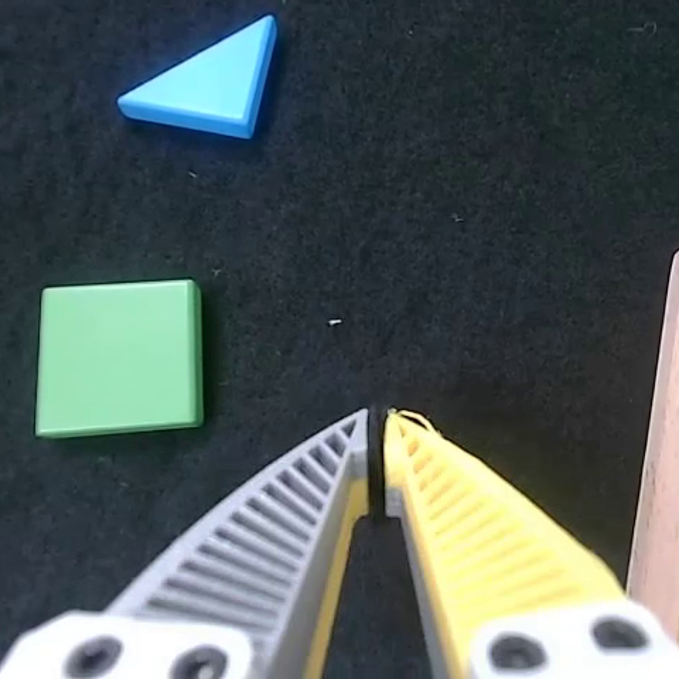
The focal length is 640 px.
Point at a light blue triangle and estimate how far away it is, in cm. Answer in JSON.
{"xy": [205, 85], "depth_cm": 17.1}
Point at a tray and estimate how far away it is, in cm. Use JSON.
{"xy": [669, 453], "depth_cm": 16.1}
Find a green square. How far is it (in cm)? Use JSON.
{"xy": [119, 357], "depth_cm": 15.1}
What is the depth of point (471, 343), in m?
0.165
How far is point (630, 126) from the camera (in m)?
0.182
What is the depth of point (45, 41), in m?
0.179
